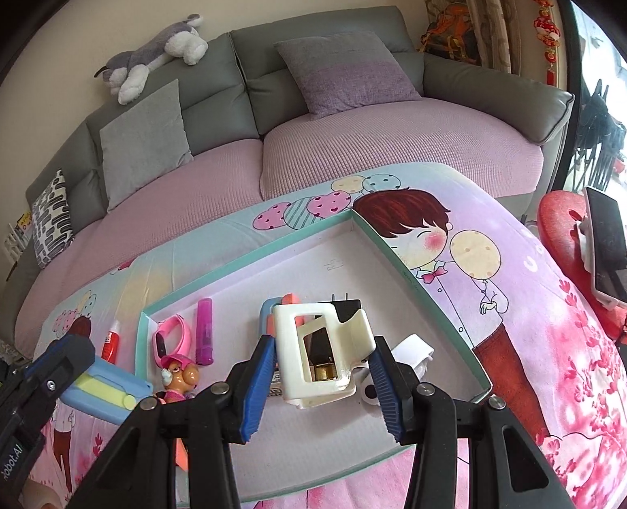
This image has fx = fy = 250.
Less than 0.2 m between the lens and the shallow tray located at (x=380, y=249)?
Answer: No
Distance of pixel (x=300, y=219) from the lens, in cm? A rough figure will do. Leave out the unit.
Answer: 34
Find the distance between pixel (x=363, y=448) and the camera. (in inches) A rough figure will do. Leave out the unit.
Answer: 5
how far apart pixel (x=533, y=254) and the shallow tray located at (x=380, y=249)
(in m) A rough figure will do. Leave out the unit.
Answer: 0.19
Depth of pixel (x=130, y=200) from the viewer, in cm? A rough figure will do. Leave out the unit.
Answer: 67
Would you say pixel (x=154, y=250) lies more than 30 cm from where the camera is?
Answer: Yes
